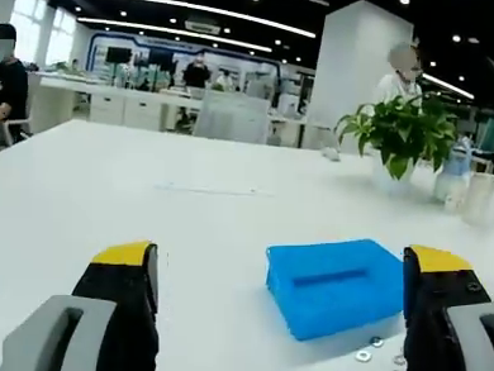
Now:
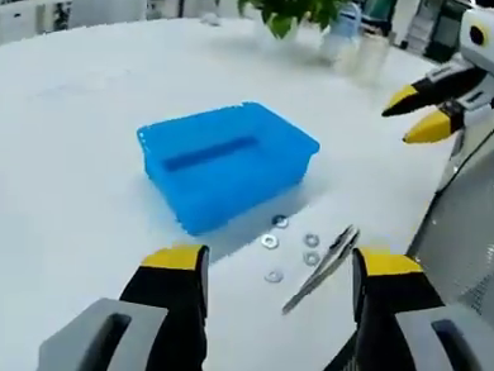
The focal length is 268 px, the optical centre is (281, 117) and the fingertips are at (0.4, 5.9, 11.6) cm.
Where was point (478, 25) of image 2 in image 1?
out of view
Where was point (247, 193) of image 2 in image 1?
[355, 314]
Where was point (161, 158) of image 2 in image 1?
[282, 277]
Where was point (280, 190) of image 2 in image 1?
[383, 316]
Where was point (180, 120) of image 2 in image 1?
[305, 247]
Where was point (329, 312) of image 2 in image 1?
out of view
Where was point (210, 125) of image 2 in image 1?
[330, 255]
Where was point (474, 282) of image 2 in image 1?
out of view
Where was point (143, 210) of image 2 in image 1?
[258, 319]
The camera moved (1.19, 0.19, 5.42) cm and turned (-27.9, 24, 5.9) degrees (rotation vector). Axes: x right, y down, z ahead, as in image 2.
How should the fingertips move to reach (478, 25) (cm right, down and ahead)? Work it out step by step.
Same point in image 1: out of view, so can't triangulate
Depth by eye ≈ 20.6 cm
Right of the camera ≈ 19.9 cm
Down from the camera ≈ -9.3 cm
Offset = (right, down, depth) - fingertips = (19.9, -9.3, 20.6) - (0.4, 5.9, 11.6) = (19.5, -15.2, 9.0) cm
Would the fingertips close on that exact spot? no
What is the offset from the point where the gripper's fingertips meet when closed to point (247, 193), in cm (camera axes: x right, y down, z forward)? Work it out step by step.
Same point in image 1: (355, 314)
Lens distortion: too large to triangulate
Depth by eye ≈ 23.6 cm
Right of the camera ≈ -3.1 cm
Down from the camera ≈ 6.9 cm
Offset = (right, down, depth) - fingertips = (-3.1, 6.9, 23.6) - (0.4, 5.9, 11.6) = (-3.5, 1.0, 12.0) cm
Would the fingertips close on that exact spot? no
